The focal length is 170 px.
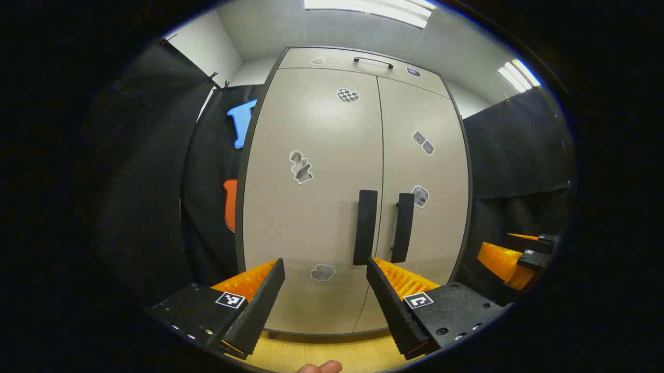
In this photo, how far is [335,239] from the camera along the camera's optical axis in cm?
27.3

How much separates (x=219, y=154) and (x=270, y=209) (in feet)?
1.923

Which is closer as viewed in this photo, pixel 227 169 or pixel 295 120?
pixel 295 120

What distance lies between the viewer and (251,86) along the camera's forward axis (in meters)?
0.673

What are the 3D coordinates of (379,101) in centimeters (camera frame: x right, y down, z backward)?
(10.3, -21.0, -29.3)

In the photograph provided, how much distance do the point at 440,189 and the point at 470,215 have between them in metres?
0.136

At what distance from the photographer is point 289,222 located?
267 millimetres

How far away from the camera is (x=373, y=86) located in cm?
29.5

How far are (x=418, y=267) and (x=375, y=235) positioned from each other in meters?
0.144

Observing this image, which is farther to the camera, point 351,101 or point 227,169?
point 227,169

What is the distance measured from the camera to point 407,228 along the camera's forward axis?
244 mm

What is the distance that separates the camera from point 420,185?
0.944ft

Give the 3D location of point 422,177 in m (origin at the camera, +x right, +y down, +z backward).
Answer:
(0.178, -0.027, -0.289)

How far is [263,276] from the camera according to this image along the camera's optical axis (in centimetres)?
10.9

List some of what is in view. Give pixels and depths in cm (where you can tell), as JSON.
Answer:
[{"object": "wooden floor", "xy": [311, 352]}, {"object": "closed shoe cabinet", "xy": [332, 206], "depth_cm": 27.5}]

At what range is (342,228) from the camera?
0.901 ft

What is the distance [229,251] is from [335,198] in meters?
0.640
